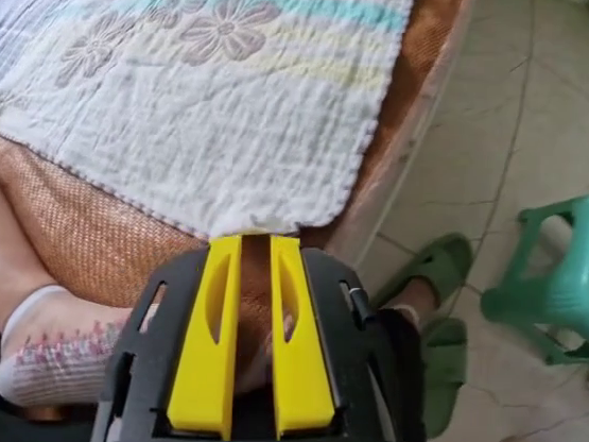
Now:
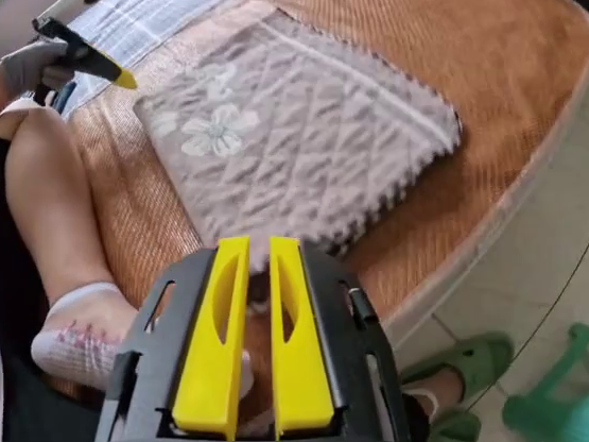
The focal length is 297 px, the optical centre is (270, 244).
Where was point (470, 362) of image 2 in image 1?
[434, 268]
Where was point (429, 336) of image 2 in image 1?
[386, 256]
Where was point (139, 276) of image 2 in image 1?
[83, 266]
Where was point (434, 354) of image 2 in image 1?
[398, 271]
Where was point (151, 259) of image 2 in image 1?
[91, 244]
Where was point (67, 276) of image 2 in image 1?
[8, 292]
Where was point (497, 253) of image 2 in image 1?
[428, 166]
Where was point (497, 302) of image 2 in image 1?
[441, 210]
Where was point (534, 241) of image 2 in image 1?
[460, 147]
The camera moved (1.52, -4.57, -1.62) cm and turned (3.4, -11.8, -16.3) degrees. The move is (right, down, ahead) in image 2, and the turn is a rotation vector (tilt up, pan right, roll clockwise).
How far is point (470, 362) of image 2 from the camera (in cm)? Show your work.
Match in image 1: (434, 268)
Lens distortion: too large to triangulate
Estimated depth ≈ 54.9 cm
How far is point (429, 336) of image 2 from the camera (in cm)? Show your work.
Match in image 1: (386, 256)
Lens distortion: too large to triangulate
Estimated depth ≈ 67.5 cm
